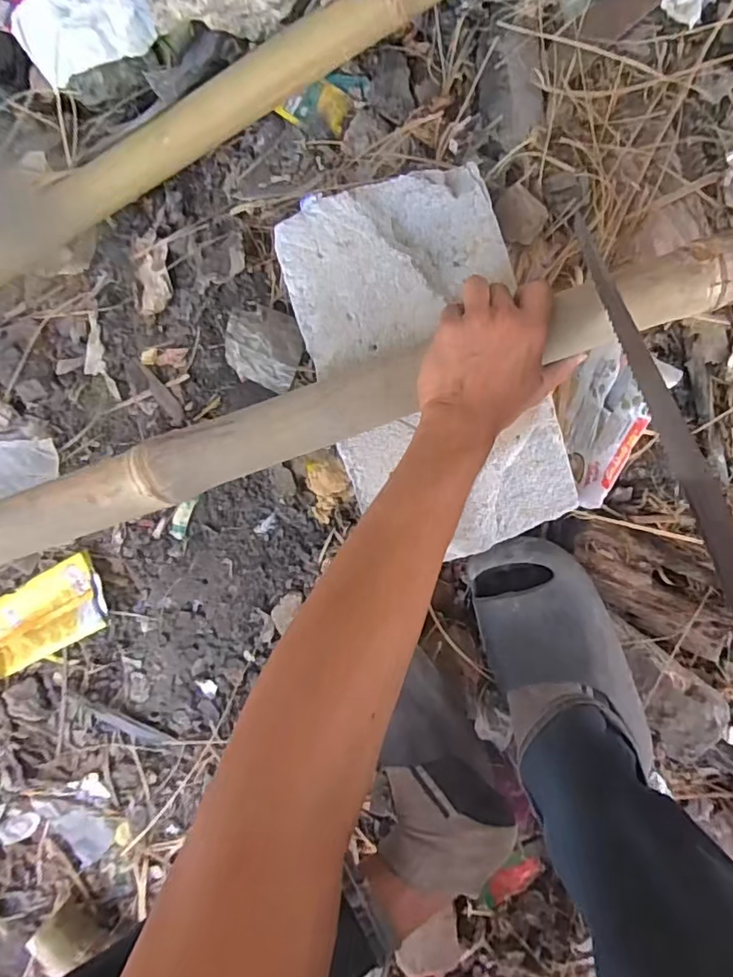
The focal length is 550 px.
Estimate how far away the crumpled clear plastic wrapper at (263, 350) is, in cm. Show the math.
Opposite edges: (272, 308), (273, 393)
Real size ≈ 9.2 cm
Size in pixels = √((273 − 272)² + (393 − 308)²) = 85 px
Depth = focal length × real size / size in pixels = 550 × 9.2 / 85 = 59.5 cm
